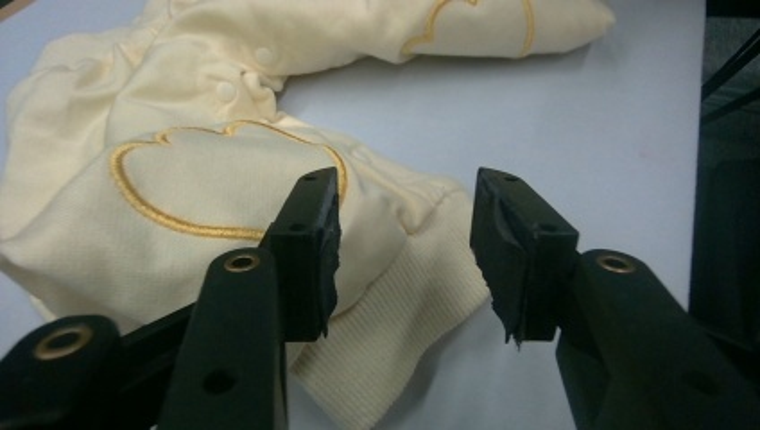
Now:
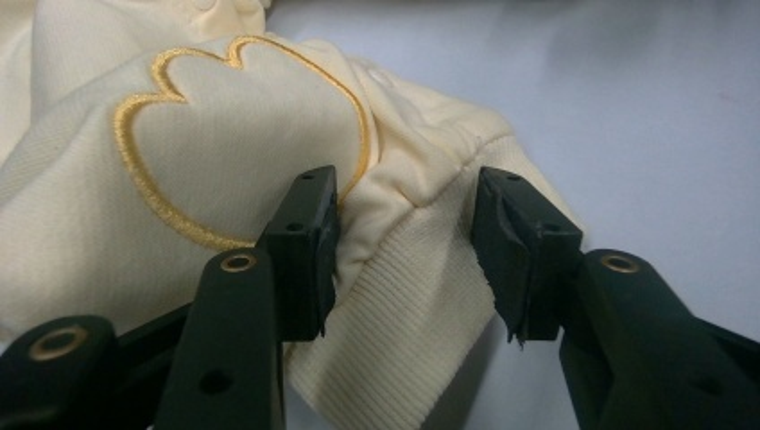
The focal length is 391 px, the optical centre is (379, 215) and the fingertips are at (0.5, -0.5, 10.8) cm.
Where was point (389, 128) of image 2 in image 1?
[372, 181]
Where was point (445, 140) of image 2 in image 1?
[419, 189]
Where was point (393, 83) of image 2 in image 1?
[371, 160]
